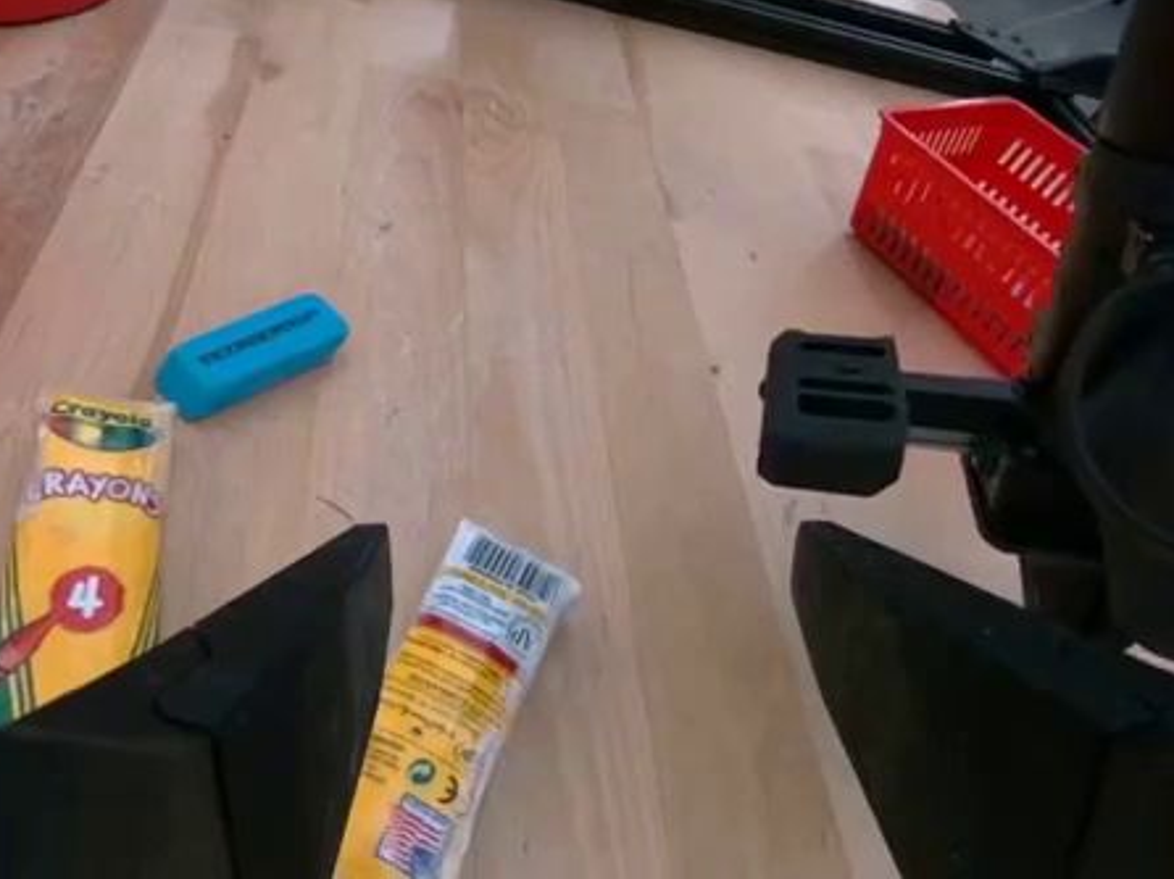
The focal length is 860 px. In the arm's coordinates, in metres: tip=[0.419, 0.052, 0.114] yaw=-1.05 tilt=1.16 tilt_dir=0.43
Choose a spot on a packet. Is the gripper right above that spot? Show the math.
Packet: at (451, 682)
Where the gripper would land: (462, 831)
Gap right in the picture ≈ -0.005 m
Gap up in the picture ≈ 0.029 m
Picture right, in the arm's axes = (cos(yaw), sin(yaw)) = (cos(-1.05), sin(-1.05)) = (0.498, -0.867)
Picture up, in the arm's axes = (-sin(yaw), cos(yaw)) = (0.867, 0.498)
Move = gap right × picture right + gap up × picture up = -0.005 × (0.498, -0.867) + 0.029 × (0.867, 0.498) = (0.023, 0.019) m
Goal = tip + move = (0.419, 0.052) + (0.023, 0.019) = (0.442, 0.071) m
Length of the move = √(0.023² + 0.019²) = 0.030 m
Lined up (within 0.02 m)? 0.030 ≥ 0.02, so no
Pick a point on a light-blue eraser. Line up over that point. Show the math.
Light-blue eraser: at (248, 351)
Where the gripper would land: (462, 831)
Gap right in the picture ≈ -0.071 m
Gap up in the picture ≈ 0.129 m
Picture right, in the arm's axes = (cos(yaw), sin(yaw)) = (cos(-1.05), sin(-1.05)) = (0.498, -0.867)
Picture up, in the arm's axes = (-sin(yaw), cos(yaw)) = (0.867, 0.498)
Move = gap right × picture right + gap up × picture up = -0.071 × (0.498, -0.867) + 0.129 × (0.867, 0.498) = (0.076, 0.126) m
Goal = tip + move = (0.419, 0.052) + (0.076, 0.126) = (0.495, 0.178) m
Length of the move = √(0.076² + 0.126²) = 0.147 m
Lined up to begin with (within 0.02 m)? 0.147 ≥ 0.02, so no
